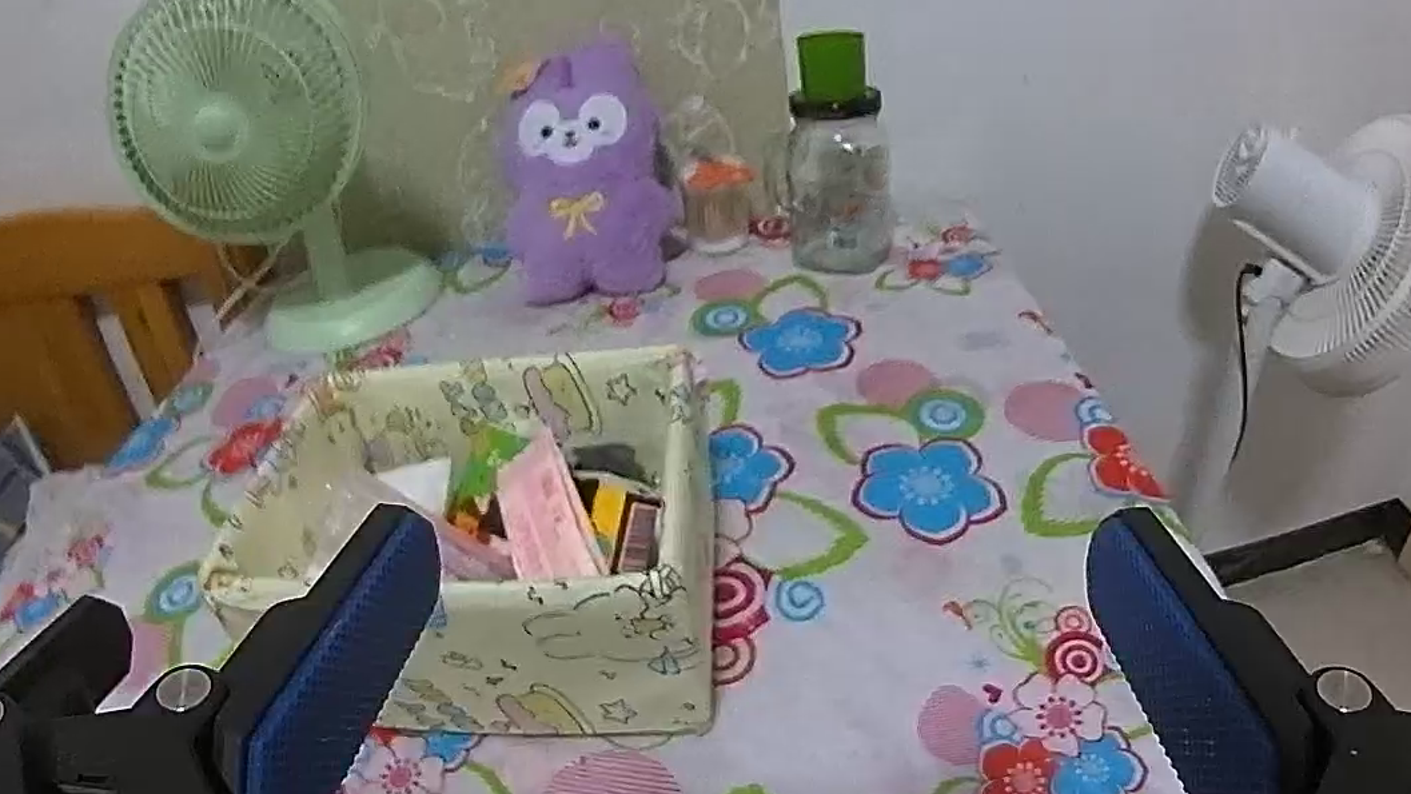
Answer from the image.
### Please check if the purple plush toy at (x=578, y=178)'s width goes beyond 220 millimetres. Yes or no?
no

### Nearer to camera: the pale yellow fabric box at (x=566, y=653), or the white floor fan at (x=1340, y=250)?
The pale yellow fabric box.

